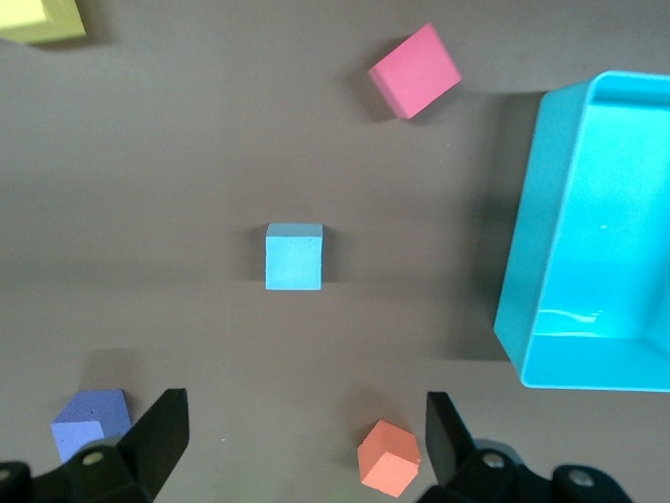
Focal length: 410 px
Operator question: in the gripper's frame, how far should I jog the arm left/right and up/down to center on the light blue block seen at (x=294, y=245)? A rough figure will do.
Left by 31 millimetres and up by 37 millimetres.
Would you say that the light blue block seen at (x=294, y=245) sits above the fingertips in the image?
Yes.
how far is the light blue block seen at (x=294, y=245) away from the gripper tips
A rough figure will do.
271 millimetres.
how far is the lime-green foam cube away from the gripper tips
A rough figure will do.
406 millimetres.
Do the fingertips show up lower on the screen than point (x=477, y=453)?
No.
